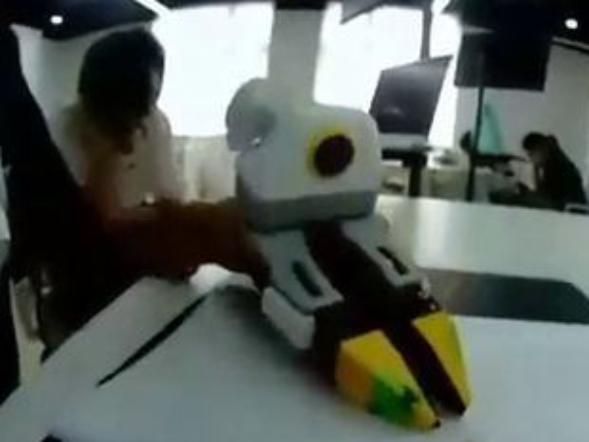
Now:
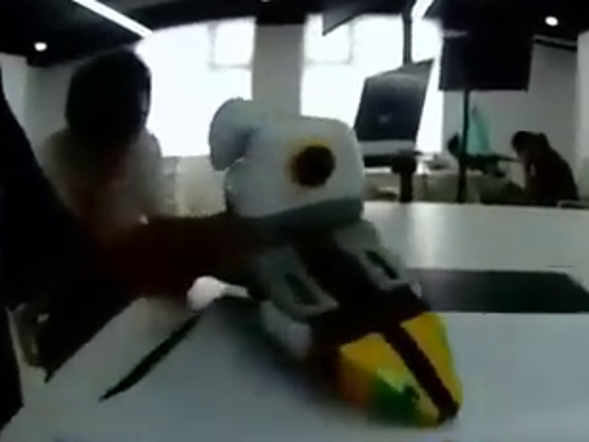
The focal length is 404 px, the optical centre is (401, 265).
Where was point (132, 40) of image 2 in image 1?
[148, 18]
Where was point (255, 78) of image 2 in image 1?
[271, 63]
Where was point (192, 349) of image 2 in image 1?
[192, 337]
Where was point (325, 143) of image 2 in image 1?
[346, 132]
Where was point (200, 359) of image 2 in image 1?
[199, 347]
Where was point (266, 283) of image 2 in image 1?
[272, 272]
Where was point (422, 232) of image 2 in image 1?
[430, 229]
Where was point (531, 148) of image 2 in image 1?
[542, 150]
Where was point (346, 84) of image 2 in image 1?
[361, 74]
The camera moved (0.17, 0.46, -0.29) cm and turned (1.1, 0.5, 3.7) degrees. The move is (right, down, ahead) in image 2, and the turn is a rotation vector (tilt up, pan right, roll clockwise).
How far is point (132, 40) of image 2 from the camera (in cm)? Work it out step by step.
Match in image 1: (148, 18)
Lens distortion: too large to triangulate
Depth ≈ 369.9 cm
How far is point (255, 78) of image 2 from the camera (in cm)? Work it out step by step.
Match in image 1: (271, 63)
Lens distortion: too large to triangulate
Depth ≈ 414.7 cm
